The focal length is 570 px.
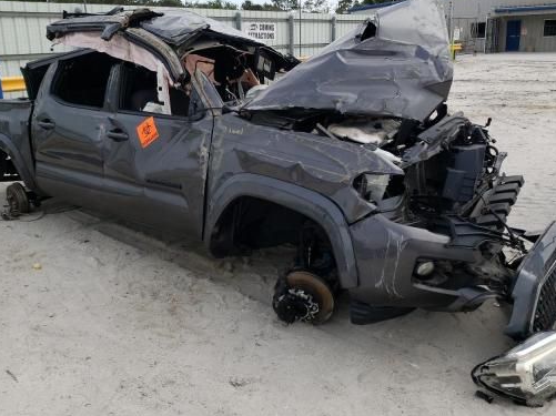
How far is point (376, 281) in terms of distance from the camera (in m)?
3.12

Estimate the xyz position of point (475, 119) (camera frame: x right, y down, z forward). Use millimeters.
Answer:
(3989, -1798, 11694)

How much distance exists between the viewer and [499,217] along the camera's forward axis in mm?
3698

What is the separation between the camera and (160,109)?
4340mm

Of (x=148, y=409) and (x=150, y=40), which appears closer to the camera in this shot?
(x=148, y=409)

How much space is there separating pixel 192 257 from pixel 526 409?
2735mm

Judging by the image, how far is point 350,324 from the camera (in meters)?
3.78

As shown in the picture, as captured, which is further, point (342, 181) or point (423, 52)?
point (423, 52)

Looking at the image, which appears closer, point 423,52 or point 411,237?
point 411,237

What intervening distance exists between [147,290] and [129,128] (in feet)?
4.02

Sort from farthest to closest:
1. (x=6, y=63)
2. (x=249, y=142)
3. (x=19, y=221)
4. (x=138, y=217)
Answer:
(x=6, y=63) > (x=19, y=221) > (x=138, y=217) > (x=249, y=142)

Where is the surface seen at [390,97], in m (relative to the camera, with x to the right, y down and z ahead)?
(0.68, -0.68, 3.52)

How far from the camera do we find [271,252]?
4912 mm

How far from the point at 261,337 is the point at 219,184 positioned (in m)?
1.01

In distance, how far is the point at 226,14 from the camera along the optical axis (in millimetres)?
18277

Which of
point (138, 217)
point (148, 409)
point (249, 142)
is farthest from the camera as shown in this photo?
point (138, 217)

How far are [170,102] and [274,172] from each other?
1.28 metres

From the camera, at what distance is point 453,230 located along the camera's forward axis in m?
3.29

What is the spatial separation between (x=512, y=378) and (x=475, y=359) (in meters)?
0.47

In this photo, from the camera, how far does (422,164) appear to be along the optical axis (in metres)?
3.70

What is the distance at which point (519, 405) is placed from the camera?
2.98 meters

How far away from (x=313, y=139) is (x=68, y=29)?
2.55 meters

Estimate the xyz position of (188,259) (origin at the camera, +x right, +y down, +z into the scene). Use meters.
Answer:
(-0.74, 0.42, 4.75)
